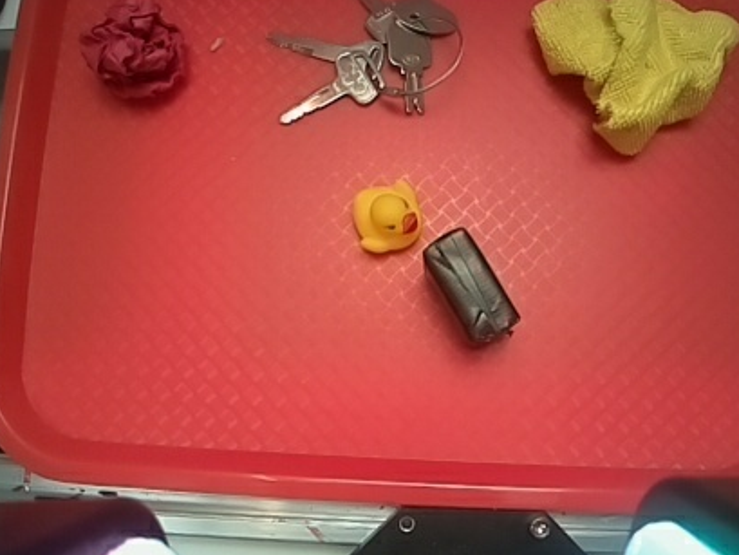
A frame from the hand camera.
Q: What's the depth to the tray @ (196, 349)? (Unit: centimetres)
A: ~29.5 centimetres
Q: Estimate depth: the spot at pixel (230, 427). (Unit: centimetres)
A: ~28.7 centimetres
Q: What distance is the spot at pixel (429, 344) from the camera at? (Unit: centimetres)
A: ~29.0 centimetres
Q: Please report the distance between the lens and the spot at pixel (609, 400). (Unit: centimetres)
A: ~28.2 centimetres
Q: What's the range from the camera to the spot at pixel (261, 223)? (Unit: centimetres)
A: ~30.4 centimetres
